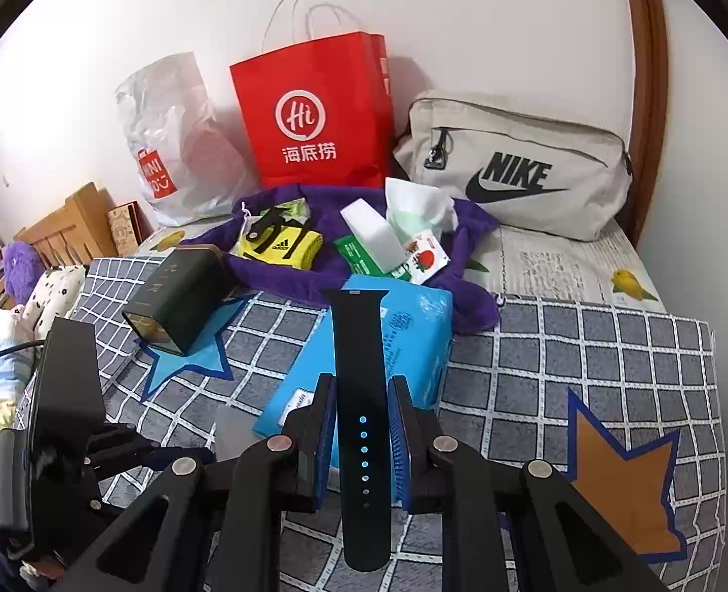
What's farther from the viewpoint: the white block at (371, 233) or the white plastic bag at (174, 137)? The white plastic bag.
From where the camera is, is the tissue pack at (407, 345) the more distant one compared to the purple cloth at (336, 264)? No.
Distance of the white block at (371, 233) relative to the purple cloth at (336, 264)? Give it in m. 0.085m.
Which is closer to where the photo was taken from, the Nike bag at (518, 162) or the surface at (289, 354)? The surface at (289, 354).
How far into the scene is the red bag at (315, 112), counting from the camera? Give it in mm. 403mm.
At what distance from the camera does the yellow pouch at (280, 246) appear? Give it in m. 0.378m.
